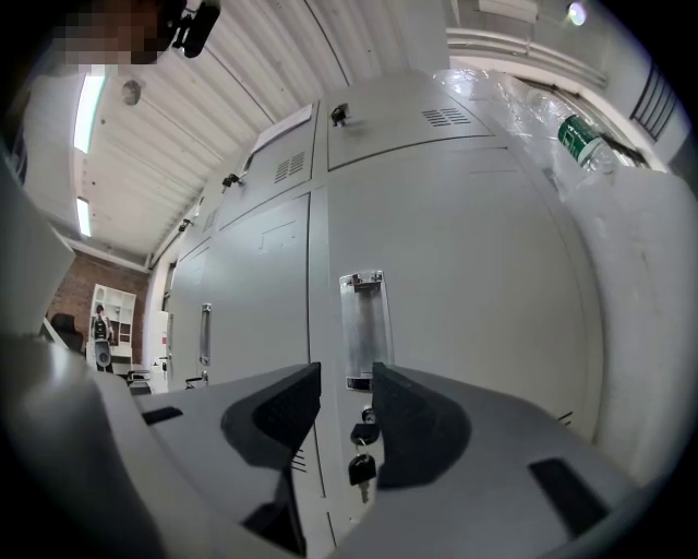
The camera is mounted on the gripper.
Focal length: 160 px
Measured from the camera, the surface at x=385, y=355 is 0.134 m away.
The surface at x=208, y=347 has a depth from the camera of 0.222 m.
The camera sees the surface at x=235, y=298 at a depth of 0.225 m.
